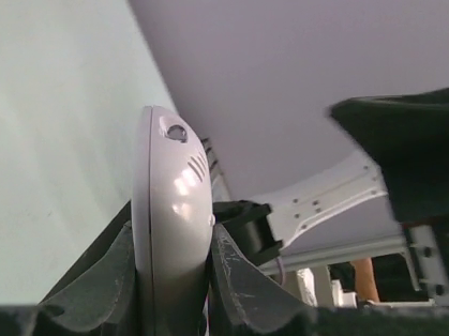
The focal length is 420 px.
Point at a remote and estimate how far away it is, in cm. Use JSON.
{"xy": [171, 193], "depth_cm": 9.7}
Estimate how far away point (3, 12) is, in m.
0.43
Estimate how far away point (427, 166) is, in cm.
23.2
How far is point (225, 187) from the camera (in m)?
0.85
